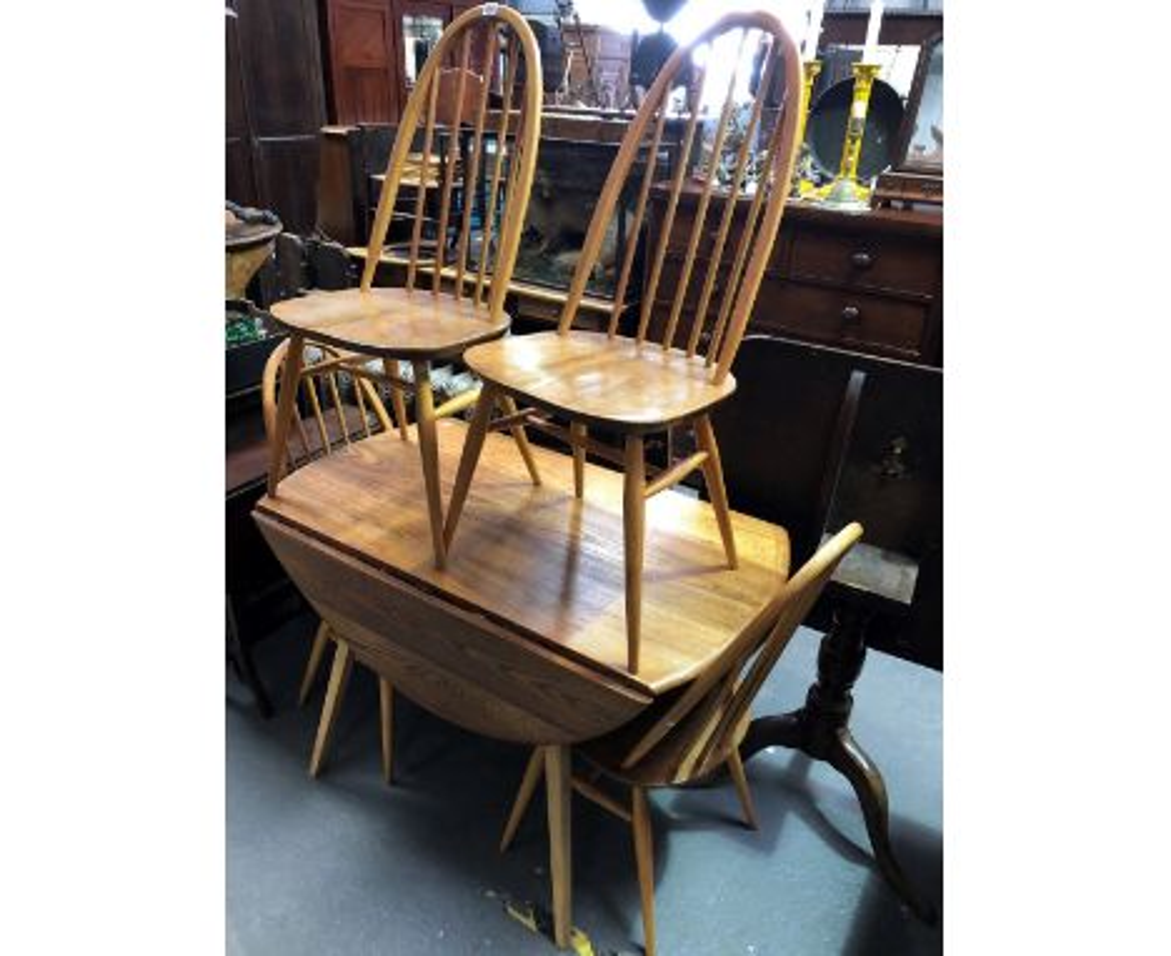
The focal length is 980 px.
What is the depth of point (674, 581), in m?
1.575
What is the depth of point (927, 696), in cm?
212.9
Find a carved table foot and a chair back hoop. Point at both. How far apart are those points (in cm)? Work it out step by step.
Carved table foot: pixel (839, 742), depth ≈ 174.3 cm
Chair back hoop: pixel (706, 191), depth ≈ 154.3 cm
Difference in the image plane ≈ 95.8 cm
Depth difference = 174.3 - 154.3 = 20.0 cm
Straight-line distance = sqrt(difference in the image plane^2 + depth difference^2) = sqrt(95.8^2 + 20.0^2) = 97.9 cm
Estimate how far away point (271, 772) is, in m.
1.869
